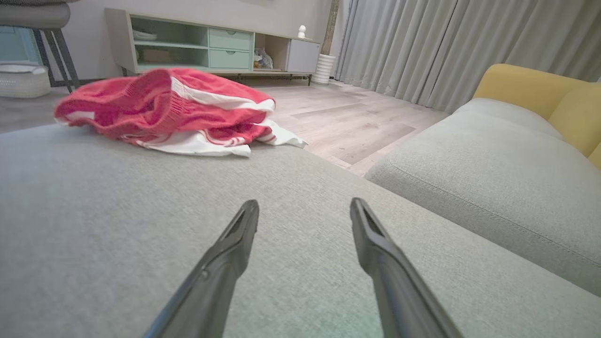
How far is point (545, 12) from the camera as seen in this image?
6.965ft

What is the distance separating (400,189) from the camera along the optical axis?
17.81 inches

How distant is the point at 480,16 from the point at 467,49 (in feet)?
1.119

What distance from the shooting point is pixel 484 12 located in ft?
7.944

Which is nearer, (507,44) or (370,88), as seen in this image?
(507,44)

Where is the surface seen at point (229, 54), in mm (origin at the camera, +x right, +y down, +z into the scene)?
(-605, -1133, 1940)

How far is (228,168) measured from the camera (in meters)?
0.262

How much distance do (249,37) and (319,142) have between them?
1313 mm

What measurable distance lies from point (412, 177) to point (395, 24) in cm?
348.6

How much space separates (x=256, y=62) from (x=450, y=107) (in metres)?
2.449

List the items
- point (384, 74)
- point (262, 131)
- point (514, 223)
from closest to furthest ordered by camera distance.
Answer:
point (262, 131) < point (514, 223) < point (384, 74)

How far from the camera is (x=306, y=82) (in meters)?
3.089

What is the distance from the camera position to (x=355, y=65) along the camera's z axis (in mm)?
3490

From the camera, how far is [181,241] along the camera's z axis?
0.545ft

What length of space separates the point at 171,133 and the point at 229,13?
2.425 m

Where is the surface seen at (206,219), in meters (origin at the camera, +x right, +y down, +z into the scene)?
(-0.077, 0.026, 0.189)

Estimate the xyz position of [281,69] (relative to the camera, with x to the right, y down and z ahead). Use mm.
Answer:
(-215, -1286, 2503)

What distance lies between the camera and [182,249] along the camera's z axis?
16.1 cm

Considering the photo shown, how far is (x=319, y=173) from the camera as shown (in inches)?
11.71

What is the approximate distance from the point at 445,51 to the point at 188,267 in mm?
3632

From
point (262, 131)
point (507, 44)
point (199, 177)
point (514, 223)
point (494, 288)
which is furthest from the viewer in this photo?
point (507, 44)

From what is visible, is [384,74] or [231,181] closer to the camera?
[231,181]
